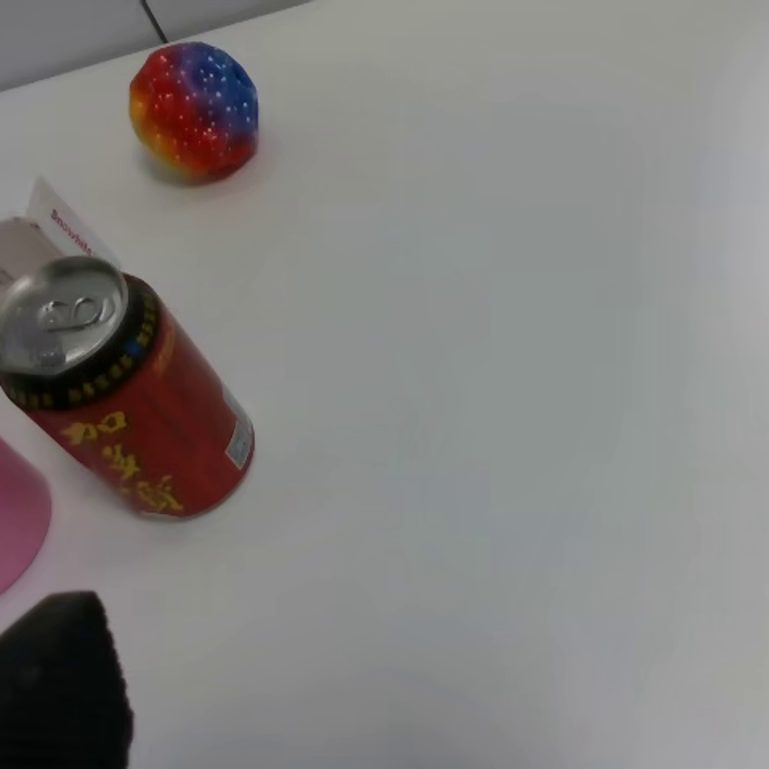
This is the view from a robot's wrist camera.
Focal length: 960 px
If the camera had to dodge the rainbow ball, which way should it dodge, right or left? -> right
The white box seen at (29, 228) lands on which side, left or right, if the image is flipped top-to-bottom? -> left
